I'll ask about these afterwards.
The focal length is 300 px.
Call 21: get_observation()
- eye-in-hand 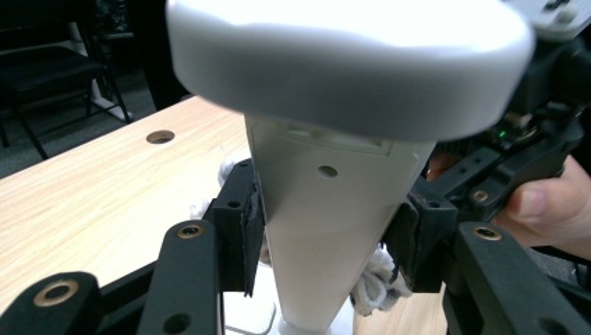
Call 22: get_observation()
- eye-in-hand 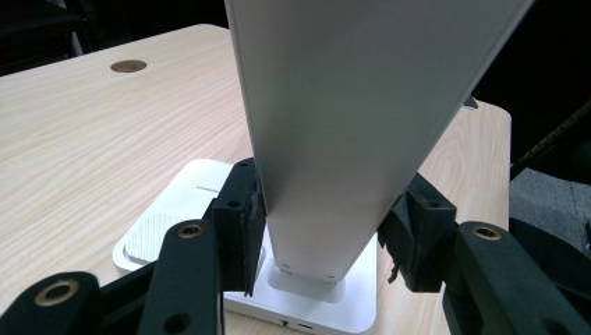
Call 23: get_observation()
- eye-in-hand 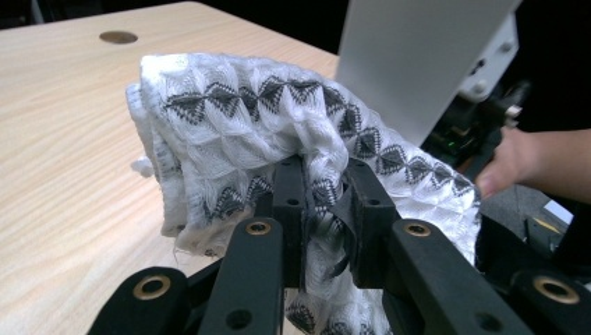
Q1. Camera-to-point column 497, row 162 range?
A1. About 234 millimeters

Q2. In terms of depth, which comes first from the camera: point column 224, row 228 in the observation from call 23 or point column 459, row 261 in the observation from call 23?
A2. Point column 459, row 261 in the observation from call 23

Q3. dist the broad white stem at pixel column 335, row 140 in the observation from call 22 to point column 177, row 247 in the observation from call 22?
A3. About 40 millimeters

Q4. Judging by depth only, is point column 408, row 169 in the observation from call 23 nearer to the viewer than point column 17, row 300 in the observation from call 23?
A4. Yep

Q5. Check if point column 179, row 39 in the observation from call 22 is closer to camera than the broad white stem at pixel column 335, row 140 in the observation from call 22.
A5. Nope

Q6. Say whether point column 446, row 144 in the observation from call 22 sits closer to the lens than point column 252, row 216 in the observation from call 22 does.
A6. Nope

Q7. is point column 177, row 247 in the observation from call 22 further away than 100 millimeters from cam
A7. Nope

